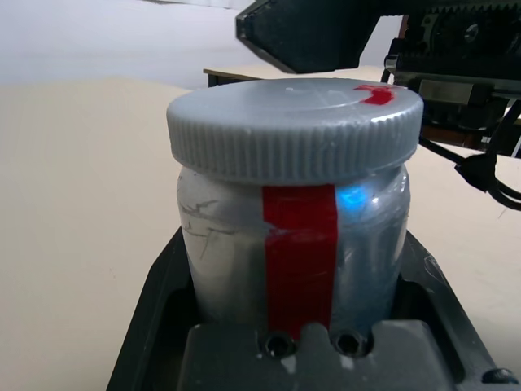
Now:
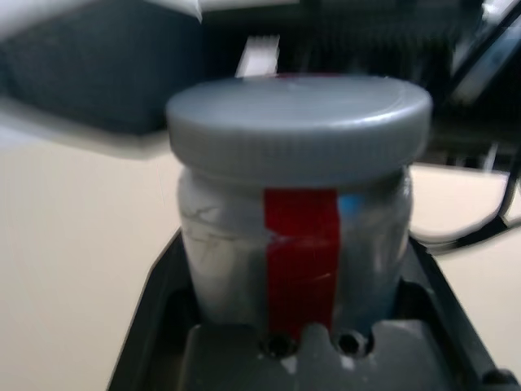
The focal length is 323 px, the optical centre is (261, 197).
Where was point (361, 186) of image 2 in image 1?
on the gripper
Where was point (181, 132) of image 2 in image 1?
on the gripper
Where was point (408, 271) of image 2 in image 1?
on the gripper
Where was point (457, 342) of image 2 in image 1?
on the gripper
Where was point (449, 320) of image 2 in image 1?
on the gripper
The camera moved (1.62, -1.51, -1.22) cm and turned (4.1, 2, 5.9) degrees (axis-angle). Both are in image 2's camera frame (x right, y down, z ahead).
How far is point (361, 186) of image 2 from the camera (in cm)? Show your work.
Same point in image 1: it moves with the camera, so can't triangulate
Depth ≈ 6.3 cm
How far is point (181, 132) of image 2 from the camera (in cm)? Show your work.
Same point in image 1: it moves with the camera, so can't triangulate
Depth ≈ 6.4 cm
